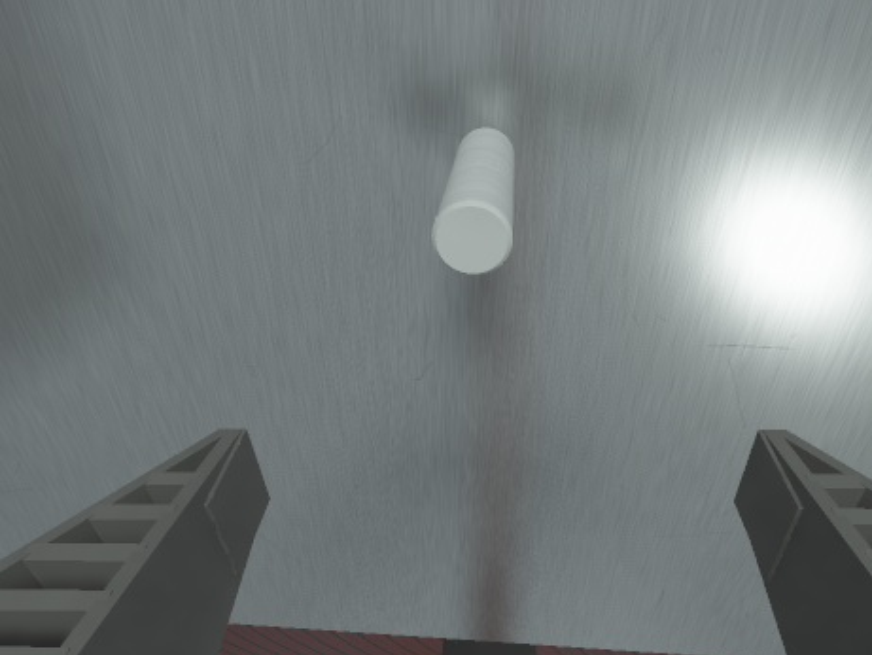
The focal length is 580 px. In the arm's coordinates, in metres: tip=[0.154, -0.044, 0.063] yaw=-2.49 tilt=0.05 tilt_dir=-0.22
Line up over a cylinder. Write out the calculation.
Cylinder: at (477, 205)
Spot straight below the gripper: (509, 198)
Error right in the picture: about -0.007 m
Error up in the picture: about 0.025 m
Picture right, in the arm's axes = (cos(yaw), sin(yaw)) = (cos(-2.49), sin(-2.49)) = (-0.795, -0.606)
Picture up, in the arm's axes = (-sin(yaw), cos(yaw)) = (0.606, -0.795)
Move = error right * picture right + error up * picture up = -0.007 * (-0.795, -0.606) + 0.025 * (0.606, -0.795) = (0.021, -0.016) m
New position = tip + move = (0.154, -0.044) + (0.021, -0.016) = (0.175, -0.060) m
Distance to move = sqrt(0.021^2 + (-0.016)^2) = 0.026 m
Already lined up (within 0.02 m)? 0.026 >= 0.02, so no
